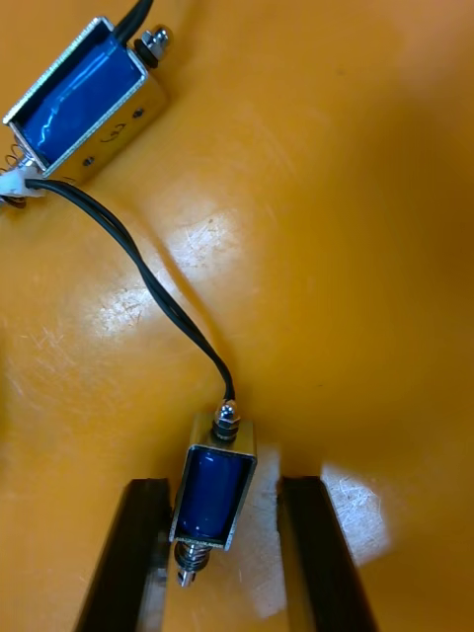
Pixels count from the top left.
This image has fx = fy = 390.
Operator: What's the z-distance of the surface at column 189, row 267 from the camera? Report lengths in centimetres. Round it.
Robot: The camera is 9 centimetres from the surface at column 189, row 267.
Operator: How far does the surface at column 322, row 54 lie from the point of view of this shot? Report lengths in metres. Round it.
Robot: Somewhere near 0.08 metres.
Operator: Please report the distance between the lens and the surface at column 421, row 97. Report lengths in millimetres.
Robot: Roughly 80 millimetres from the viewpoint.
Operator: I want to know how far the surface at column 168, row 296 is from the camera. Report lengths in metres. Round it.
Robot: Depth: 0.09 metres.
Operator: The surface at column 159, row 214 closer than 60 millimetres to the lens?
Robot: Nope
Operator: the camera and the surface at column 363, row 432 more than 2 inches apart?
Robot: Yep
